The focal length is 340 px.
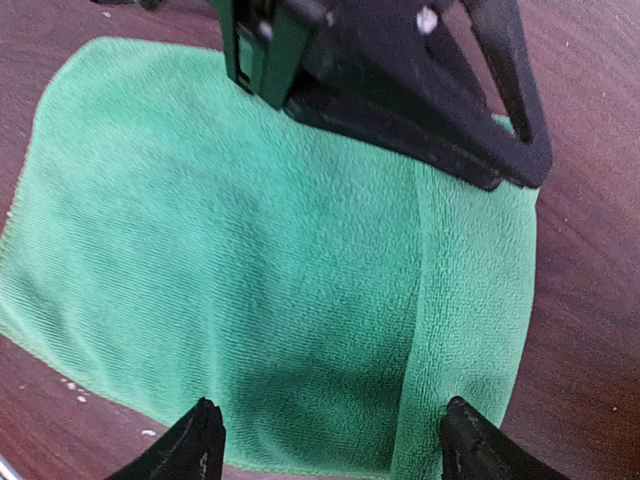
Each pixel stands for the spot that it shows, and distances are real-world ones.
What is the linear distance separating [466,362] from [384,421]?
0.119ft

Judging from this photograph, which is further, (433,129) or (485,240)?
(485,240)

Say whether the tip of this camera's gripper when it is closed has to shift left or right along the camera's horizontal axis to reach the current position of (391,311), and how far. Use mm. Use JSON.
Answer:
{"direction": "right", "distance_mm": 21}

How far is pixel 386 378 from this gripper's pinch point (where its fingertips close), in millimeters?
27

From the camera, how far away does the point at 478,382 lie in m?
0.10

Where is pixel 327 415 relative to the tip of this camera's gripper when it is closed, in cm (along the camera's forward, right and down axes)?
(1.7, -0.1, 0.8)

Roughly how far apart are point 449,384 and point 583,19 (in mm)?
243

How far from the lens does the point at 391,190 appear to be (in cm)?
11.5

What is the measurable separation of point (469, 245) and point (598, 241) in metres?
0.09

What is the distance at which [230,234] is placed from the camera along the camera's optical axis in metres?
0.11

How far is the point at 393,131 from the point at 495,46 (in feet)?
0.13

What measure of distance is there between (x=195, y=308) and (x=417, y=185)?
0.290 ft

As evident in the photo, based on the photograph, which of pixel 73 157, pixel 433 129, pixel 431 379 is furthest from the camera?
pixel 73 157

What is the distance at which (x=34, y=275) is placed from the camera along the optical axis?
0.375ft

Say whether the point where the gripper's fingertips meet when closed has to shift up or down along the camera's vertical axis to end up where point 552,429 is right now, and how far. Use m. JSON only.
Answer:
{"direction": "down", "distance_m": 0.040}

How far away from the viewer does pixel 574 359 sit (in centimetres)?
12.6

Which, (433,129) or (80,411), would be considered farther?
(80,411)

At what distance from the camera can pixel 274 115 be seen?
119 mm

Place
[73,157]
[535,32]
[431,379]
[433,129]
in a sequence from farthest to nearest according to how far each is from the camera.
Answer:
[535,32]
[73,157]
[431,379]
[433,129]

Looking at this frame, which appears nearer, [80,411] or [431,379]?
[431,379]

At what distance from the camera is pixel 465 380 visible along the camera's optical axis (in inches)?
3.95

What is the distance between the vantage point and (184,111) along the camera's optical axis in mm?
119

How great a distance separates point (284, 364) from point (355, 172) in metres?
0.07

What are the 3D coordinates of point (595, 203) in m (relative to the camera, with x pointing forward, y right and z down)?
(0.135, 0.138, -0.018)

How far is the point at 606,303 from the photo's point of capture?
129 millimetres

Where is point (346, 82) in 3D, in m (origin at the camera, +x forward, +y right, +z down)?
(0.065, 0.004, -0.032)

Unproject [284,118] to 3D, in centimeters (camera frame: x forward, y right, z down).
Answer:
(11.8, -1.5, -4.4)
